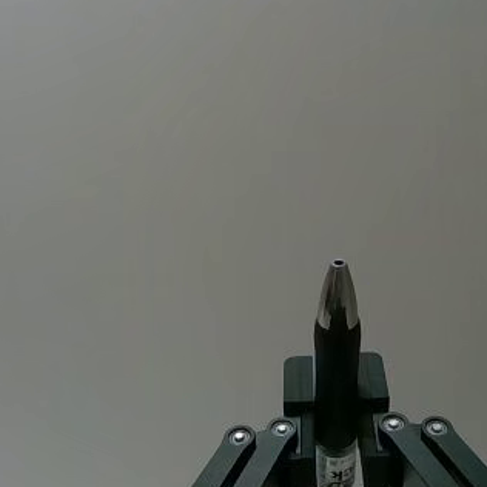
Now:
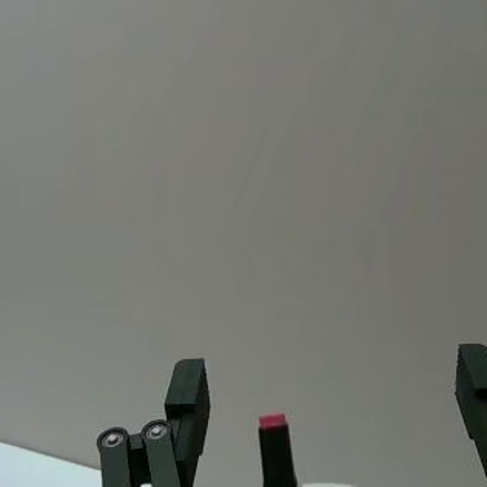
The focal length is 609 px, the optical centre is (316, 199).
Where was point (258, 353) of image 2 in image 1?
[211, 440]
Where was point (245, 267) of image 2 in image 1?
[205, 354]
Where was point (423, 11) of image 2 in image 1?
[386, 134]
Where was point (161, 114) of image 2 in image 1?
[136, 201]
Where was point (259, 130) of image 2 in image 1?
[229, 225]
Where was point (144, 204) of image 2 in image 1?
[111, 284]
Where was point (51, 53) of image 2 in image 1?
[34, 132]
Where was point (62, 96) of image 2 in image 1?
[40, 174]
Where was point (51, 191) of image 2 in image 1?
[19, 264]
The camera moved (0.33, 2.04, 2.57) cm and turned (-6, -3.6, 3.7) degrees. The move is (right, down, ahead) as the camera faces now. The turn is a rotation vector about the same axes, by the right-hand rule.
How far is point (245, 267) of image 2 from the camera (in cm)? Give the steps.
Match in image 1: (205, 354)
Lens distortion: small
Corrected for the turn = (205, 354) rotated by (6, 3.6, -3.7) degrees = (254, 292)
Shift in y = 292 - 267 = 25 px
Pixels from centre = 292 - 199 = 93 px
Depth = (focal length * move down - pixels from centre * move ahead) / shift = (609 * 2.04 - 93 * 2.57) / 25 = (1242.36 - 239.01) / 25 = 1003.35 / 25 = 40.1 cm
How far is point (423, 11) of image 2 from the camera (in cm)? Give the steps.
Match in image 1: (386, 134)
Lens distortion: small
Corrected for the turn = (386, 134) rotated by (6, 3.6, -3.7) degrees = (420, 62)
Shift in y = 62 - 11 = 51 px
Pixels from centre = 62 - 199 = -137 px
Depth = (focal length * move down - pixels from centre * move ahead) / shift = (609 * 2.04 - (-137) * 2.57) / 51 = (1242.36 - (-352.09)) / 51 = 1594.45 / 51 = 31.3 cm
